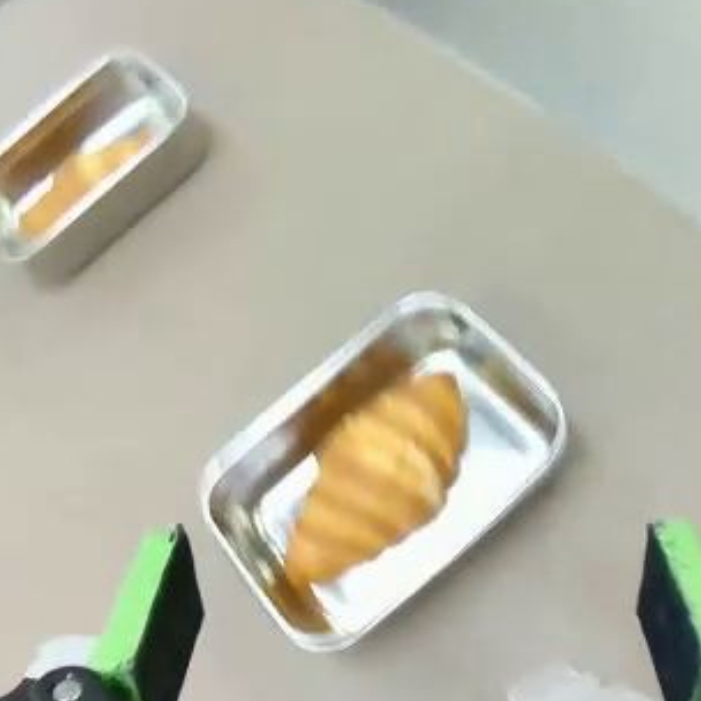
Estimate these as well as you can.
**Question:** Could you tell me how long the croissant at pixel (388, 462) is in the real world in cm?
**Answer:** 11.6 cm.

**Question:** What distance separates the croissant at pixel (388, 462) from the container at pixel (254, 483) in cm?
**Answer:** 9.9 cm.

